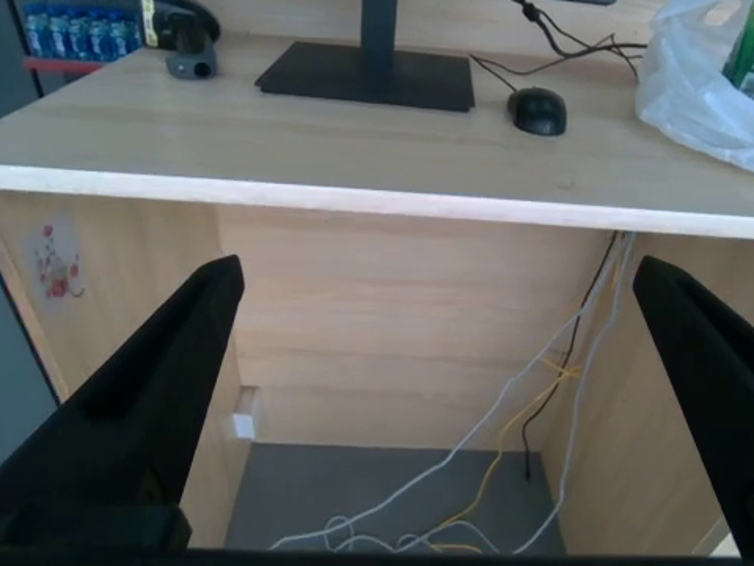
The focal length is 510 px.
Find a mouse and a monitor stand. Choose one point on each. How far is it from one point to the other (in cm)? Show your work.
Mouse: pixel (536, 107), depth ≈ 46.7 cm
Monitor stand: pixel (368, 73), depth ≈ 54.9 cm
Offset in the image plane ≈ 17.4 cm
Depth offset = 54.9 - 46.7 = 8.2 cm
Distance = √(offset in the image plane² + depth offset²) = √(17.4² + 8.2²) = 19.2 cm
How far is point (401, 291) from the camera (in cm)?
95.0
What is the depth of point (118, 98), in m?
0.461
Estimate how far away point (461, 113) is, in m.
0.495
